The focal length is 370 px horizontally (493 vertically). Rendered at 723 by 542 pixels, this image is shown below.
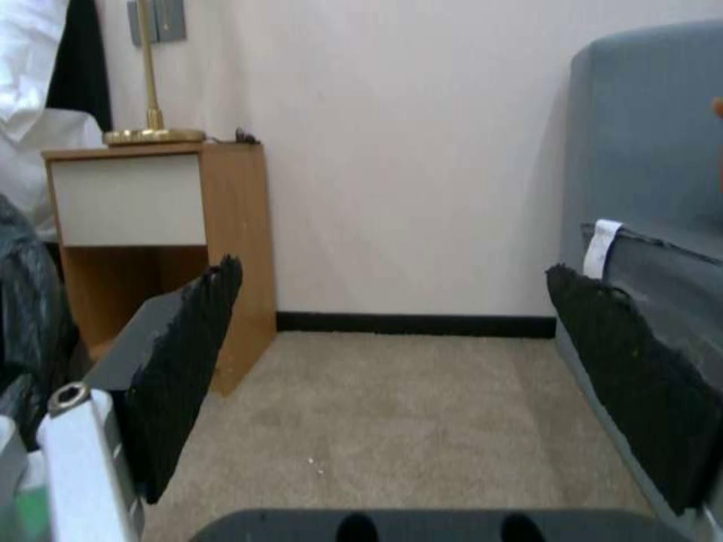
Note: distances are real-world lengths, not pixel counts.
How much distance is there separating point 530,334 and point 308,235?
68.7 cm

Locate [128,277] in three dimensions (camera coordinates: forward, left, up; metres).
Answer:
(1.031, 0.662, -0.012)

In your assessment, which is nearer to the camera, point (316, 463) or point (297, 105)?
point (316, 463)

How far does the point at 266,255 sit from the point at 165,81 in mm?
512

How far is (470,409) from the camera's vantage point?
79.2cm

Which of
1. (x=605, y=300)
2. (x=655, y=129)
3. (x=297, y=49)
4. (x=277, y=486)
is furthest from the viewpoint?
(x=297, y=49)

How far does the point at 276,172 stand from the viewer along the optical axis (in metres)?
1.100

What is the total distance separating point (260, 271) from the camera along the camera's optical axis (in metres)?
1.044

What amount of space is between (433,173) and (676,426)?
99.1 centimetres

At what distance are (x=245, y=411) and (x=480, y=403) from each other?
524 mm

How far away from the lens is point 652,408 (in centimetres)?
8.0

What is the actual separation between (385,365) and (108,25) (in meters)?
1.123

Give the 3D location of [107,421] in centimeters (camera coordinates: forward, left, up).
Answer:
(6.6, 4.6, -2.1)

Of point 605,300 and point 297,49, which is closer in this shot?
point 605,300

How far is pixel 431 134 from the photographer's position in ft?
3.323

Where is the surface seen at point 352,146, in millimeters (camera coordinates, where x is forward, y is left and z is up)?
(1054, 26, 270)

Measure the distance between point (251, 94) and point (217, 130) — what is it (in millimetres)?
139

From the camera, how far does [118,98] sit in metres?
1.133

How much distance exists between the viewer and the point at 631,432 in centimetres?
8.7

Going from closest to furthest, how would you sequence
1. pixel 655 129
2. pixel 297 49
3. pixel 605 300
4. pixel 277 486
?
pixel 605 300, pixel 277 486, pixel 655 129, pixel 297 49

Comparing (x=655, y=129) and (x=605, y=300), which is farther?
(x=655, y=129)

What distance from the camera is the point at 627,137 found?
2.575ft

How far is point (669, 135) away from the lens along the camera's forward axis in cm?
76.6
